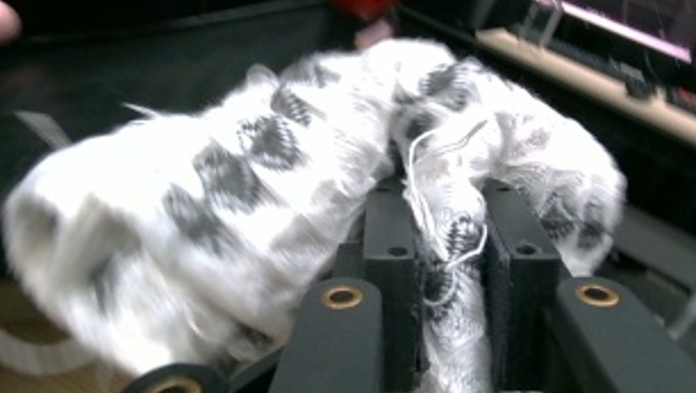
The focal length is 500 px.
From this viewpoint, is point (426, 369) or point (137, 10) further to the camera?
point (137, 10)

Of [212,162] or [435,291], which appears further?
[212,162]

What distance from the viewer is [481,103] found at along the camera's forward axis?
106mm

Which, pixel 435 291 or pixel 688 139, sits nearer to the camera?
pixel 435 291

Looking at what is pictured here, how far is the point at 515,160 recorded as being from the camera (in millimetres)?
111

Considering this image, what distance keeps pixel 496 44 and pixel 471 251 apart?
112.6 cm

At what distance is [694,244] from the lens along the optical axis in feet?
4.694

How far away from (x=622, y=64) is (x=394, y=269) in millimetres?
1510

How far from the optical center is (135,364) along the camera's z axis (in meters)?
0.093

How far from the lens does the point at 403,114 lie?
10.6cm

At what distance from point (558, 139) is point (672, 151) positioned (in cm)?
107.7

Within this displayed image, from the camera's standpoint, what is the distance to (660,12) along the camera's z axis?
49.42 inches

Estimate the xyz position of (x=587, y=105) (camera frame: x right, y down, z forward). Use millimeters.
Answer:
(525, -199, 1026)

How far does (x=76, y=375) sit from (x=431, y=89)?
282 millimetres

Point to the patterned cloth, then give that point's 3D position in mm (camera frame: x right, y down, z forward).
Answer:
[292,182], at (-11, -3, 103)

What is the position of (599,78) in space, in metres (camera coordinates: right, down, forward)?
(0.616, -0.290, 1.145)

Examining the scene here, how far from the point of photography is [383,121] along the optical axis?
108mm

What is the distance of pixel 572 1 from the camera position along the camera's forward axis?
4.446ft
